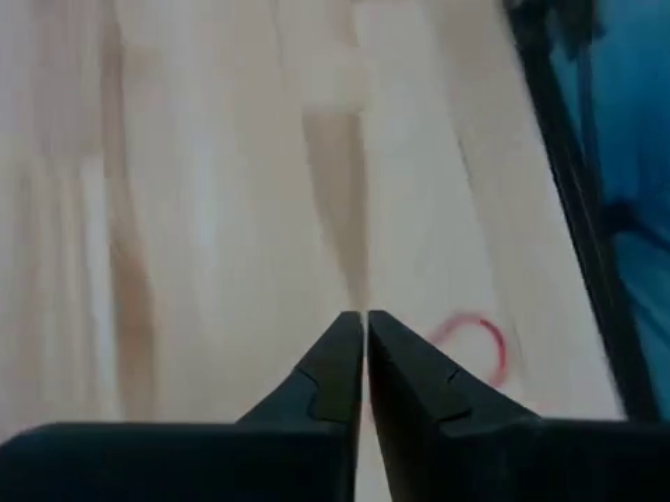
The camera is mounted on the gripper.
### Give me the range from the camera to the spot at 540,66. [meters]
0.265 meters.

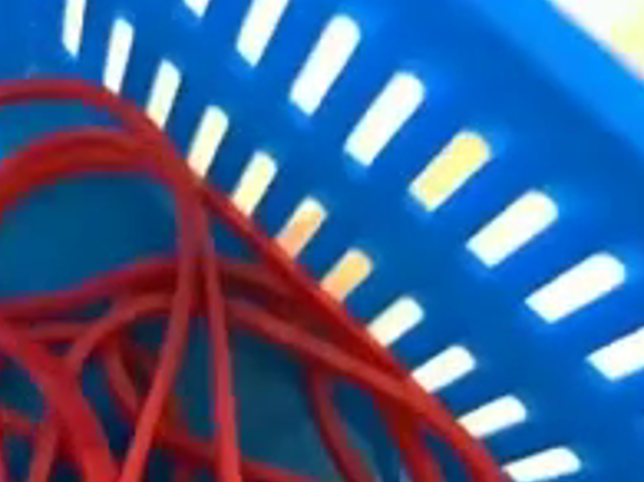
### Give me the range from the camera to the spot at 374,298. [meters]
0.123 meters.

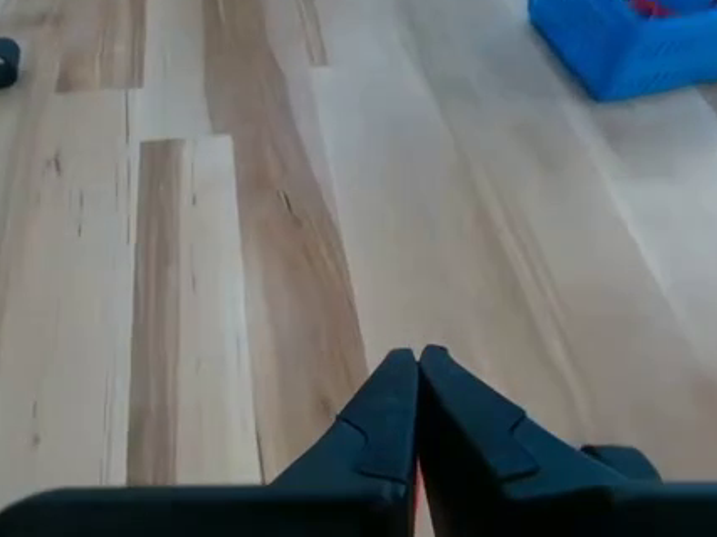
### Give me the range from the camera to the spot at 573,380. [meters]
0.210 meters.

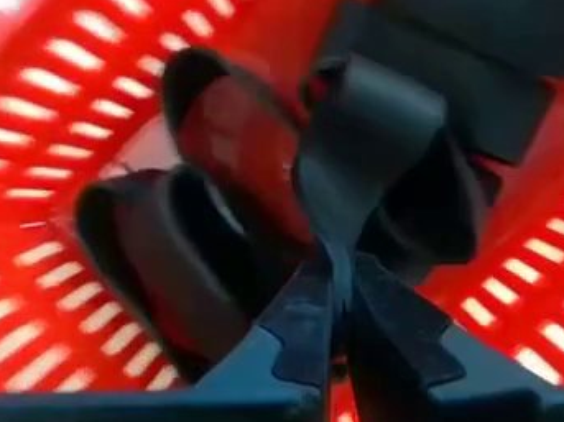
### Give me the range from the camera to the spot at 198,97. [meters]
0.126 meters.

